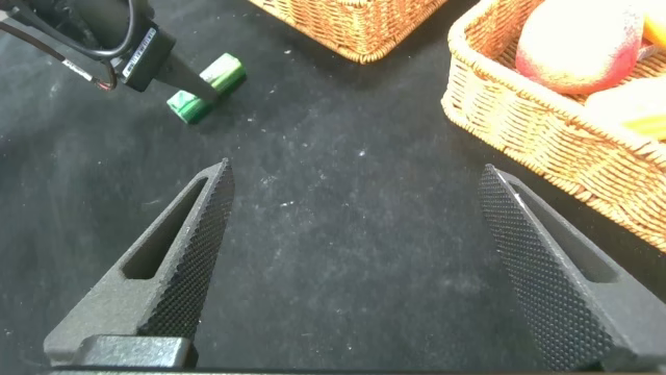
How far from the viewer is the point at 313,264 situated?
245mm

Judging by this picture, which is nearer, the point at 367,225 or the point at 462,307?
the point at 462,307

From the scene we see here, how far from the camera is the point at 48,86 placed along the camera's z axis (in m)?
0.422

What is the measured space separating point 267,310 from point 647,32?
0.336 m

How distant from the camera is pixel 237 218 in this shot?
27.7 cm

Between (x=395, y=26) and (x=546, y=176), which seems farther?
(x=395, y=26)

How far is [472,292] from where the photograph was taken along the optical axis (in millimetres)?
214

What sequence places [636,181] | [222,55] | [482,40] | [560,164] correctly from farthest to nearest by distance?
[222,55]
[482,40]
[560,164]
[636,181]

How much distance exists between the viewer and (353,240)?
0.811ft

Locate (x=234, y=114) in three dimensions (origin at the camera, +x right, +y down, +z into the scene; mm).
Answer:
(-95, -76, 334)

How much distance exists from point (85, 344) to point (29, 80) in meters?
0.542

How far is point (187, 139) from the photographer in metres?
0.332

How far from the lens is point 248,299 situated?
0.796 ft

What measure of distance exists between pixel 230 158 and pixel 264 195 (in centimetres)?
5.6

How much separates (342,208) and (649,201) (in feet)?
0.608

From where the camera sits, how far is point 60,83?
0.421 meters

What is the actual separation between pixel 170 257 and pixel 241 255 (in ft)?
0.601

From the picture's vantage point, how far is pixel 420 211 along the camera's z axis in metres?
0.246

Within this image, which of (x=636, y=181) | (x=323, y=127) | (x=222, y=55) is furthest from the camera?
(x=222, y=55)

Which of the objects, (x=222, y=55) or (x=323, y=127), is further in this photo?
(x=222, y=55)

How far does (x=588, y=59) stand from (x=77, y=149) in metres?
0.460

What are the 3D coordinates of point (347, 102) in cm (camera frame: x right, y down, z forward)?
(1.5, -8.1, 31.1)

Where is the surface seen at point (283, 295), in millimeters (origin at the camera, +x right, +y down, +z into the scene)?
(-33, 74, 239)
